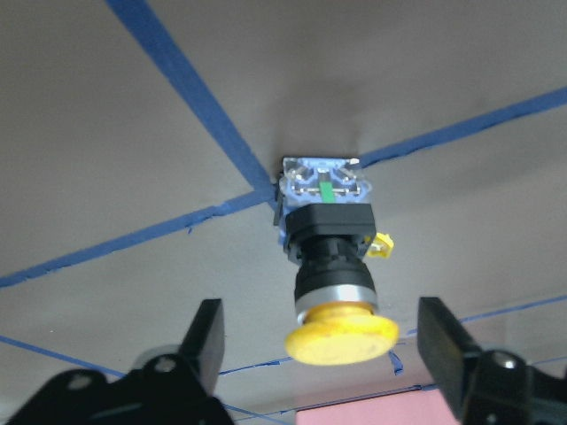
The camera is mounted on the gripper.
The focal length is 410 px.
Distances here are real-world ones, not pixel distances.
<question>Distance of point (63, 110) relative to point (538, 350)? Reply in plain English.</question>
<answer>0.519m</answer>
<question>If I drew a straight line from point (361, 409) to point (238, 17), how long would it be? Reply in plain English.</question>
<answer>Roughly 0.580m in a straight line.</answer>
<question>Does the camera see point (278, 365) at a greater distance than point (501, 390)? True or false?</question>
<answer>True</answer>
